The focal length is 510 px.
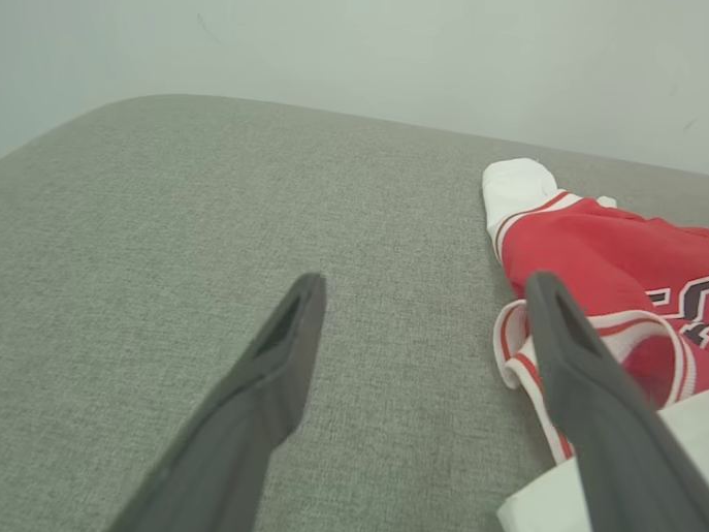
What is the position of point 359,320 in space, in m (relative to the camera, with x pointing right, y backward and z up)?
(0.003, -0.226, -0.024)

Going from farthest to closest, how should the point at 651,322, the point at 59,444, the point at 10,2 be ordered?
the point at 10,2 → the point at 59,444 → the point at 651,322

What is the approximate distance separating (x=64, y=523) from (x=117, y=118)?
335mm

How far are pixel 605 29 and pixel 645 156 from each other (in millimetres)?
160

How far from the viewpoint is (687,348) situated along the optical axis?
0.161 m

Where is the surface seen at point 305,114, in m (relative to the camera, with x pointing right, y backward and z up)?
(-0.041, -0.436, 0.131)

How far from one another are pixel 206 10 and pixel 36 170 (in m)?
0.319

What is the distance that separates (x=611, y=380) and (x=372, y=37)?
1.787 ft

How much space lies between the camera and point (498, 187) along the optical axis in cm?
29.5

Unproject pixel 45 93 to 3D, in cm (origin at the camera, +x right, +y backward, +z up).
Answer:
(-39.2, -67.0, 22.0)

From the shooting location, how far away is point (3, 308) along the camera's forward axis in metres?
0.235

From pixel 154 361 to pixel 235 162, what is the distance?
0.551 ft

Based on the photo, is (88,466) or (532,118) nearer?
(88,466)

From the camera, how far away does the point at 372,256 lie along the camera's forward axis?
0.260 meters

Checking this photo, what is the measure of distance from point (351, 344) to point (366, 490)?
0.060 m

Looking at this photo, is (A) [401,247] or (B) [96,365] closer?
(B) [96,365]

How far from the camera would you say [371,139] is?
0.384m

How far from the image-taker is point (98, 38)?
0.613 meters

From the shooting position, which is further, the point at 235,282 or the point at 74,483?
the point at 235,282

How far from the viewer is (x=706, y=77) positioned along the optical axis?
0.492 m

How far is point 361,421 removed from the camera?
0.625 ft

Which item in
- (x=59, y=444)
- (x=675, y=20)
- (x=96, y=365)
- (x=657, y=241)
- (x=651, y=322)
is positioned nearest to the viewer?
(x=651, y=322)

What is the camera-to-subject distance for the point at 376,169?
1.112 feet
